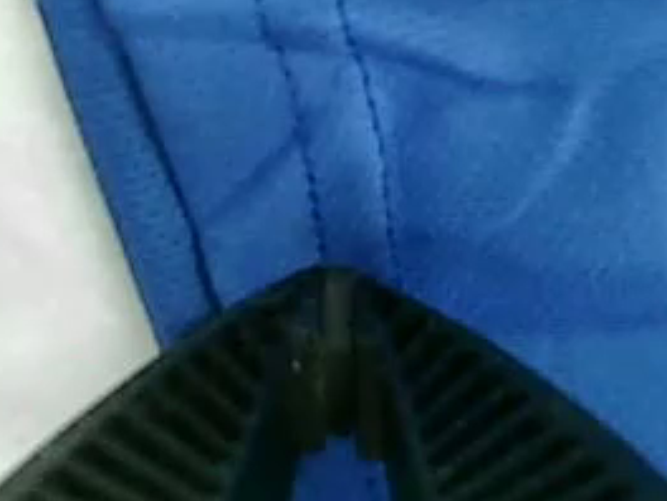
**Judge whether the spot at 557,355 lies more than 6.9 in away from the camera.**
no

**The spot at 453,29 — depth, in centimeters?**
11.7 cm from the camera.

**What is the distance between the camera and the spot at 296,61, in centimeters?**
11.8 cm or so.

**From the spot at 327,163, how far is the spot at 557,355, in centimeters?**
Somewhere around 3.5 cm.

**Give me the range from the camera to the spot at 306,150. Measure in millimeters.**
It's about 122 mm away.

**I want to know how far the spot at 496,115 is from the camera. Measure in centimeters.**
It's 12.1 cm away.

